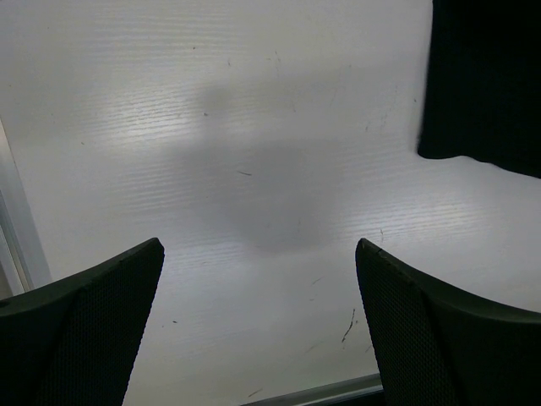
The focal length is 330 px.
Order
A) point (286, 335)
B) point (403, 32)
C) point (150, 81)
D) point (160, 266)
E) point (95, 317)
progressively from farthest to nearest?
point (286, 335)
point (403, 32)
point (150, 81)
point (160, 266)
point (95, 317)

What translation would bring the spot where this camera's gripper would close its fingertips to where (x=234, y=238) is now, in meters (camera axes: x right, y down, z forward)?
(-0.026, 0.012, 0.148)

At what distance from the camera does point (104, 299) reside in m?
0.097

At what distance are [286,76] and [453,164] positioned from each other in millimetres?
182

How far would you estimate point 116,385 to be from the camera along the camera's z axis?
10.5 centimetres

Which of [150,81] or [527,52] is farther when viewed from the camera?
[527,52]

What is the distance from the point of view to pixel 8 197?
0.842ft

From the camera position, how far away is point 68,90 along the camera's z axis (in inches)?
9.63

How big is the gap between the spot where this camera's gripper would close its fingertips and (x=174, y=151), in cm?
15.2

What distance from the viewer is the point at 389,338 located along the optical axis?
10.5cm

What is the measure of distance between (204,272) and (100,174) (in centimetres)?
12.1

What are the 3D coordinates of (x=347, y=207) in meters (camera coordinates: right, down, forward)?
(0.072, 0.001, 0.309)

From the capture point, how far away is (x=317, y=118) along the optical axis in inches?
11.12

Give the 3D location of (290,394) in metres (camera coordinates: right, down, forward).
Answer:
(0.021, 0.203, 0.355)

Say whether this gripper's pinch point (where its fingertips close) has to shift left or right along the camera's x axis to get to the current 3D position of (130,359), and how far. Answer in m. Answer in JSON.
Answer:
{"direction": "left", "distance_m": 0.043}

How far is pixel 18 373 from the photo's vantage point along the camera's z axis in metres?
0.065

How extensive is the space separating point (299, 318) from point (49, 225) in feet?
0.783

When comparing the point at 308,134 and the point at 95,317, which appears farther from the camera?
the point at 308,134

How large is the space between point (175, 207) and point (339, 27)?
0.200m

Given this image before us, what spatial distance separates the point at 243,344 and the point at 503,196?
11.95 inches

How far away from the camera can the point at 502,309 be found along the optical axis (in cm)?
7.2

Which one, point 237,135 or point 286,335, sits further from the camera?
point 286,335

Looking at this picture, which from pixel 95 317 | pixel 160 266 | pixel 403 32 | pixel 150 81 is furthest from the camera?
pixel 403 32

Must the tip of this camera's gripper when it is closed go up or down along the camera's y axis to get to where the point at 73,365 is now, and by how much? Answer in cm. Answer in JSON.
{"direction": "down", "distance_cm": 2.3}

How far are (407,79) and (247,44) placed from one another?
0.465 ft

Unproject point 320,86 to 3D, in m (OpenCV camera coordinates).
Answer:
(0.042, -0.100, 0.276)

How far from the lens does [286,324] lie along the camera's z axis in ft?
1.084
